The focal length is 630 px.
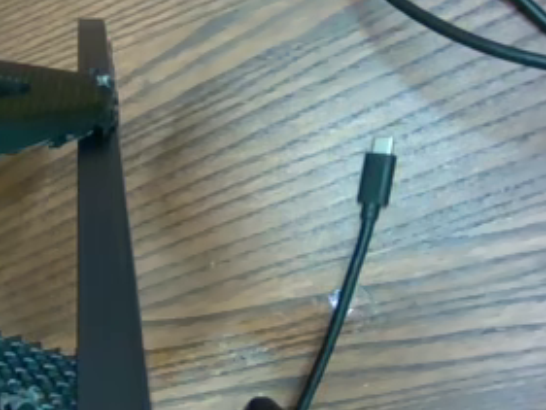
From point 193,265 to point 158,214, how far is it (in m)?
0.027

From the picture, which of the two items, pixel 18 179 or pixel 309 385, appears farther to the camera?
pixel 18 179

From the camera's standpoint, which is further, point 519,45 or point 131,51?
point 131,51

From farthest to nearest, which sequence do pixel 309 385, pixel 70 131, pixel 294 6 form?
pixel 294 6, pixel 309 385, pixel 70 131

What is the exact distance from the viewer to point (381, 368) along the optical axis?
0.256m

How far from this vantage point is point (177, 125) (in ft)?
0.917

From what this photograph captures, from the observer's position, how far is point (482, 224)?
258 millimetres

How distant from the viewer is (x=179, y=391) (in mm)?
265

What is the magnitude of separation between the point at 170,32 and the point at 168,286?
11.6 centimetres

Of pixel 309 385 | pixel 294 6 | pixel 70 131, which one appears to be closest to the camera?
pixel 70 131

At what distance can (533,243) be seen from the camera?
25.5cm

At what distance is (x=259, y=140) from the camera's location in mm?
274

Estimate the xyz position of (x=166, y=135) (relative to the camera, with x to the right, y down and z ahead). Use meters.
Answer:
(-0.048, -0.031, 0.280)

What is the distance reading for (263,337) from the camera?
0.865ft

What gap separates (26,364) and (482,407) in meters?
0.169

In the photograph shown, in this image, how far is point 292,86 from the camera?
0.901 feet

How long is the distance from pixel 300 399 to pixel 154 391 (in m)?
0.061

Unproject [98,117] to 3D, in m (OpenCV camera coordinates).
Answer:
(-0.034, -0.017, 0.118)

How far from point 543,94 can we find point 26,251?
225 millimetres

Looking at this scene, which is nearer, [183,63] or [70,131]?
[70,131]

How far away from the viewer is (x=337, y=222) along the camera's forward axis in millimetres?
265

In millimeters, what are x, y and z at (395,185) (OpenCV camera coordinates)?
(46, -8, 264)

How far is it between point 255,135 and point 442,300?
0.098 m
